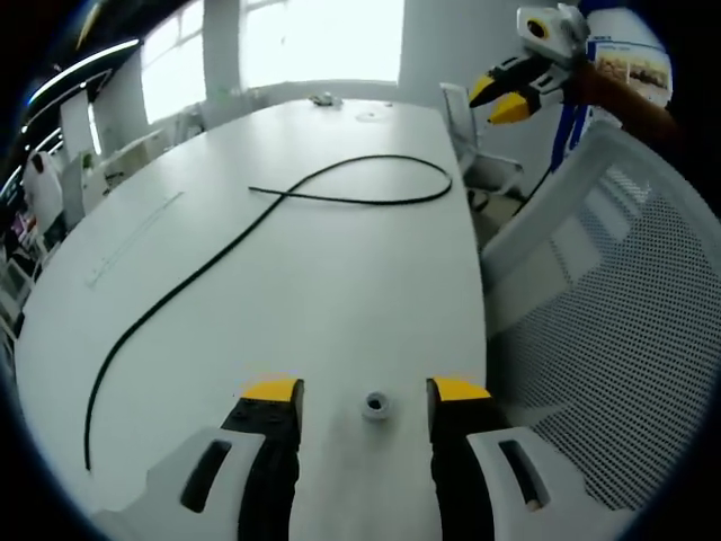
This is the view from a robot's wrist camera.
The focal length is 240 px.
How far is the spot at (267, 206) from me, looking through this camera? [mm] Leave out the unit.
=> 333
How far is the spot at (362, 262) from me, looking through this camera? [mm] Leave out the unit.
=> 261
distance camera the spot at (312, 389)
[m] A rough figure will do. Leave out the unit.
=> 0.17
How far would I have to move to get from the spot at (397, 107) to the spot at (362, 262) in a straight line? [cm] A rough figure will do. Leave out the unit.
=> 140
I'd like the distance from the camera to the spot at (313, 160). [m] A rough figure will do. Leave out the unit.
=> 0.47
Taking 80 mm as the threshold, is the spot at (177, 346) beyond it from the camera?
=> yes
